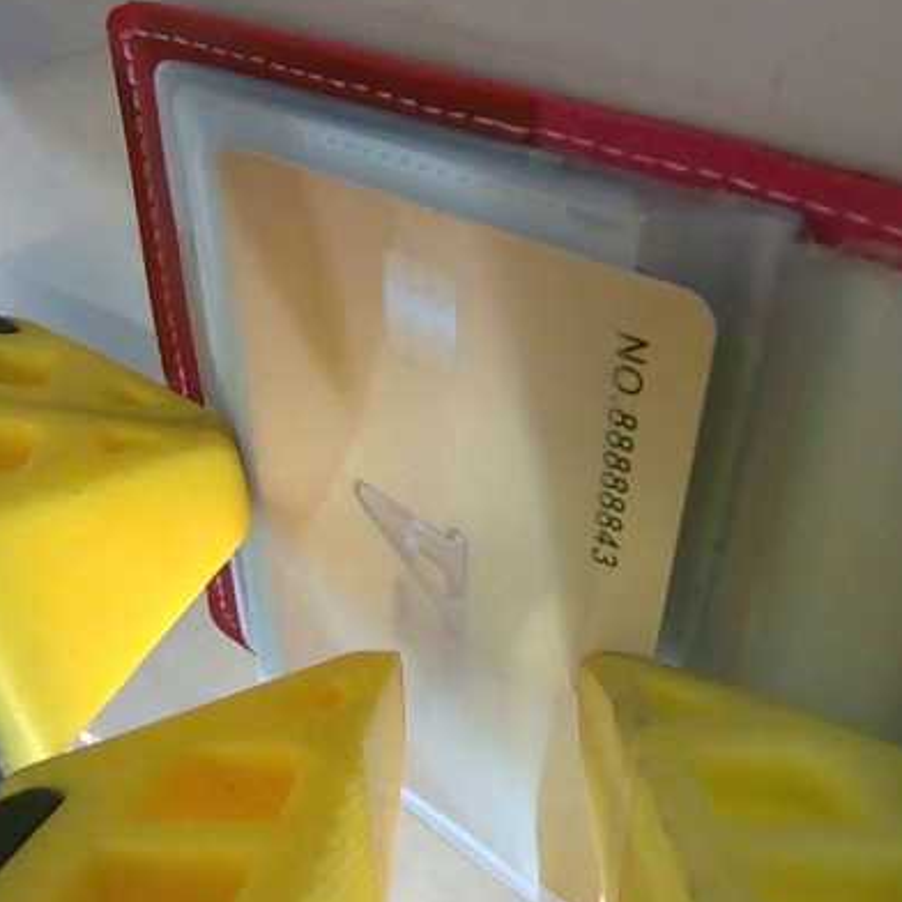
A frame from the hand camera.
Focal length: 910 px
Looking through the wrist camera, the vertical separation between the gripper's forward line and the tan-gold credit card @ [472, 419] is 28 millimetres up.
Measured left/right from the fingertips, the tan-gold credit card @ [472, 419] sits 3 millimetres to the left.
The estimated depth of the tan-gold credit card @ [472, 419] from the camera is 89 millimetres.
